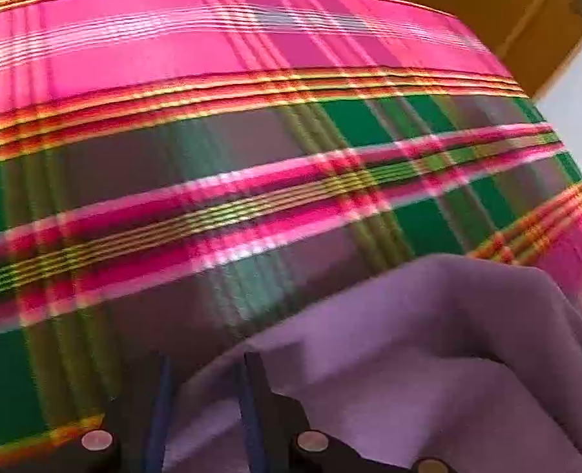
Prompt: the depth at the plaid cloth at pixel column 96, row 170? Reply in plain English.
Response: The plaid cloth at pixel column 96, row 170 has a depth from the camera of 139 millimeters.

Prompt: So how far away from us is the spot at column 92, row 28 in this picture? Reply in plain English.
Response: The estimated depth of the spot at column 92, row 28 from the camera is 180 millimeters.

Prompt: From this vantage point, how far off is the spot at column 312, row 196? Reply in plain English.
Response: The spot at column 312, row 196 has a depth from the camera of 170 millimeters.

